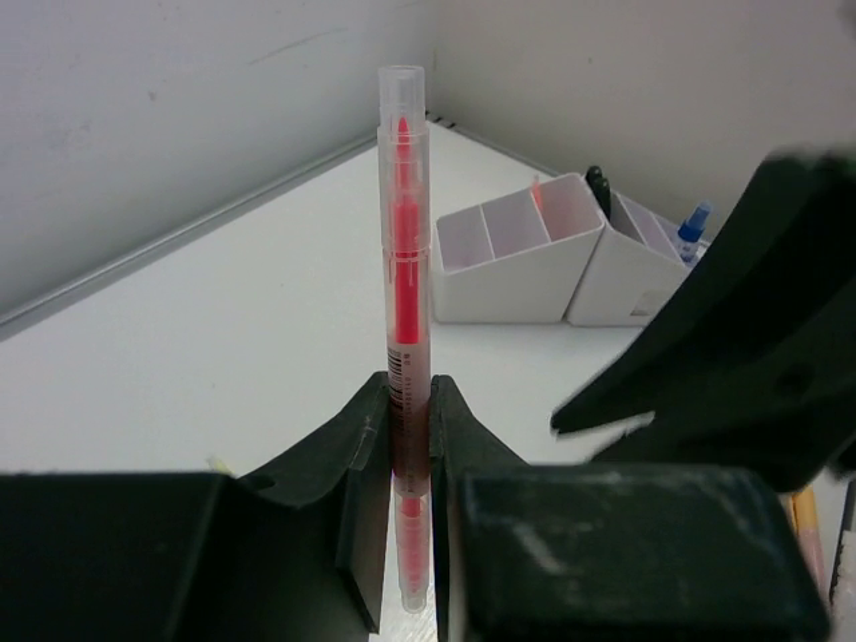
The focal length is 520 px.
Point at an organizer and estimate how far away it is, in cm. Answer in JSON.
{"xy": [510, 260], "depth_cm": 49.4}
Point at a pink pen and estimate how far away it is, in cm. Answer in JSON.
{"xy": [403, 134], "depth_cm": 9.4}
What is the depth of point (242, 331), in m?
0.522
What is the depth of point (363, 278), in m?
0.592
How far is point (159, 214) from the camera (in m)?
0.646
